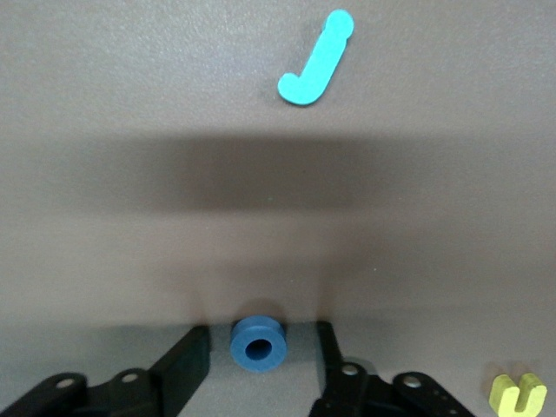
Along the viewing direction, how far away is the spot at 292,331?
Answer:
About 5.9 inches.
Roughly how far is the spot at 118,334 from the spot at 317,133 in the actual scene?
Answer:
About 4.6 inches.
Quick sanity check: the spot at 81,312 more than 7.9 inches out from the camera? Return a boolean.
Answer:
False
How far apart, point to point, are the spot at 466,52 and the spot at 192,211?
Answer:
About 4.6 inches.
